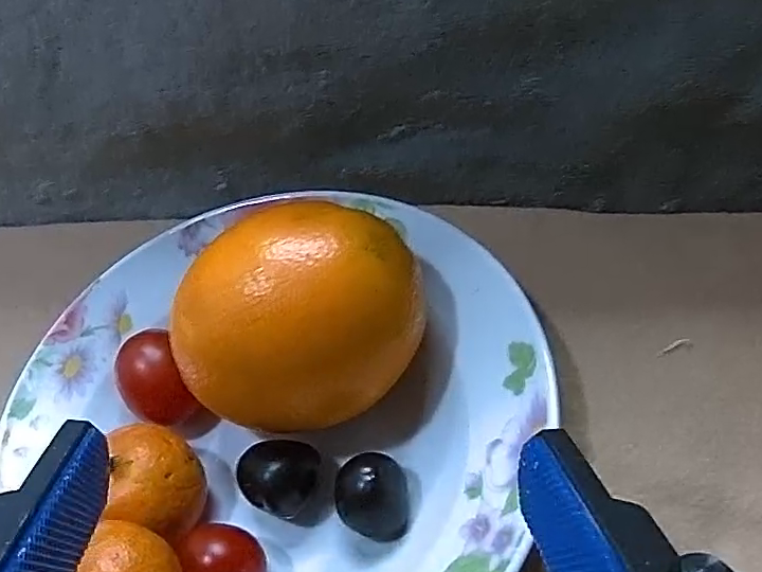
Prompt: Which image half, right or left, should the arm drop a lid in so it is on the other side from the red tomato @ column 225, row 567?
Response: right

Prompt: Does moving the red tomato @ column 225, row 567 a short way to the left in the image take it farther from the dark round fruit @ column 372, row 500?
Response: yes

